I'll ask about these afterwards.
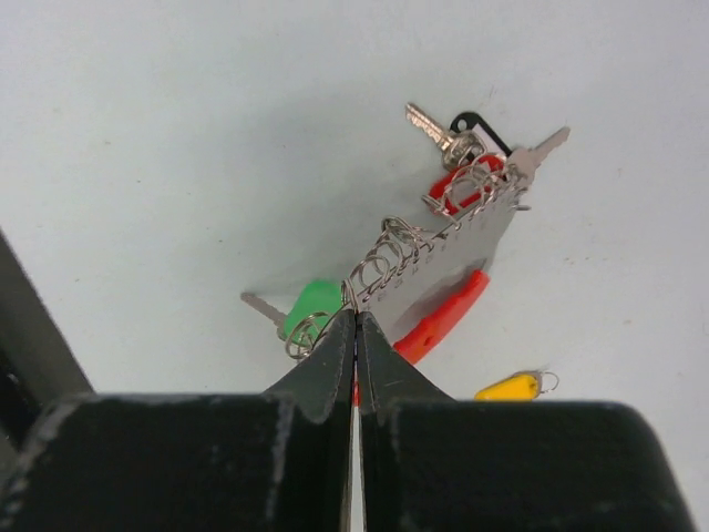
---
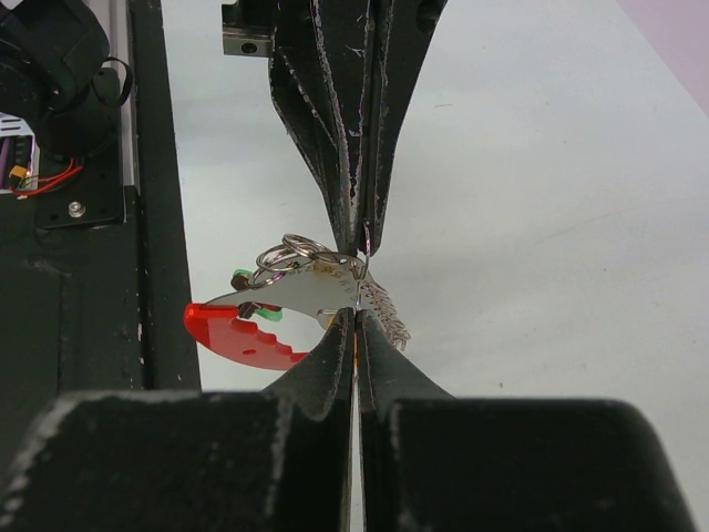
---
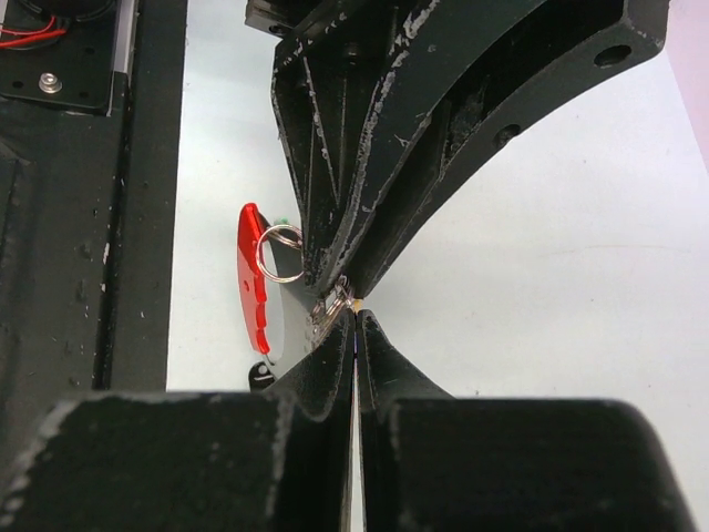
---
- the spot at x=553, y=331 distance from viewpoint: 42 cm
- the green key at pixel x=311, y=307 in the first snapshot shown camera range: 22 cm
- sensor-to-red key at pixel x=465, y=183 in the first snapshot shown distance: 24 cm
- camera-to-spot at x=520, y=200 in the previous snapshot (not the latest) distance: 48 cm
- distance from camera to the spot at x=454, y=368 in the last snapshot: 37 cm
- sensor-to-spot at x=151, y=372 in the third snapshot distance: 29 cm
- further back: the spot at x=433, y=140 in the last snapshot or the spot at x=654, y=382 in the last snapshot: The spot at x=654, y=382 in the last snapshot
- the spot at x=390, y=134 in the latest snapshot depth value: 13 cm
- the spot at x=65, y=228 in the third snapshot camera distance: 29 cm
